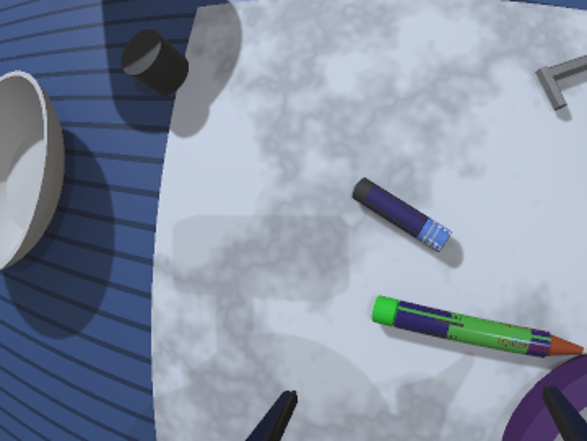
Q1. Measured from the camera, is the battery at 400,213 farther than the spot at 129,59?
A1. no

Q2. How far is the cap at 155,62 from the marker at 472,329 (cm)?
A2. 18.8

Q3. Measure the spot at 129,59 to the spot at 321,288, straight line. (Unit: cm)
A3. 14.7

Q4. I wonder if the hex key at 573,69 is further away from the camera than the cap at 155,62.
A4. no

